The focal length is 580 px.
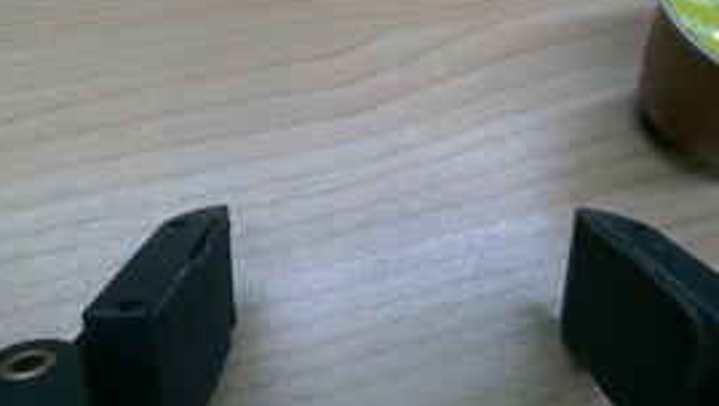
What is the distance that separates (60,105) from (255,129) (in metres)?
0.046

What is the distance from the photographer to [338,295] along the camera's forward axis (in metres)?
0.110

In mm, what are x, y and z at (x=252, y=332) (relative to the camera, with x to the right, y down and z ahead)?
(-20, 24, 105)

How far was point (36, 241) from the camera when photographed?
11.3cm

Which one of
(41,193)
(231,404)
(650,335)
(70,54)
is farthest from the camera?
(70,54)

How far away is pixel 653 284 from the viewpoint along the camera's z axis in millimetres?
69

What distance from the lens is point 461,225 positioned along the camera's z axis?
0.389 feet

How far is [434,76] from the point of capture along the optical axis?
14.0 centimetres

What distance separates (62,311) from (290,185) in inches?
1.97

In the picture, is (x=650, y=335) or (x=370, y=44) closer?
(x=650, y=335)

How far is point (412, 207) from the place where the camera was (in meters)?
0.121

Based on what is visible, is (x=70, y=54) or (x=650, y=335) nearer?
(x=650, y=335)

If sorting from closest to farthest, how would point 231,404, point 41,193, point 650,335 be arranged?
point 650,335, point 231,404, point 41,193

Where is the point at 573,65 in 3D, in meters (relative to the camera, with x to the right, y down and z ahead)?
(0.052, -0.034, 0.143)

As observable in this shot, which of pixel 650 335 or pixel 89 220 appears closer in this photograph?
pixel 650 335

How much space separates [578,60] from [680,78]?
0.040 meters

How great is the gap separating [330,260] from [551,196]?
0.161 ft

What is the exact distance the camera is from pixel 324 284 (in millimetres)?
111

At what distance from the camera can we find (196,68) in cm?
13.9

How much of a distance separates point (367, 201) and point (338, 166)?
0.011 meters

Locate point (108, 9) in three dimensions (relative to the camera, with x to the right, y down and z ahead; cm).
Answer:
(-6.5, -5.0, 14.8)

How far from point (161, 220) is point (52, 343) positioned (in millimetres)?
54

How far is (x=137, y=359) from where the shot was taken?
6.5 centimetres
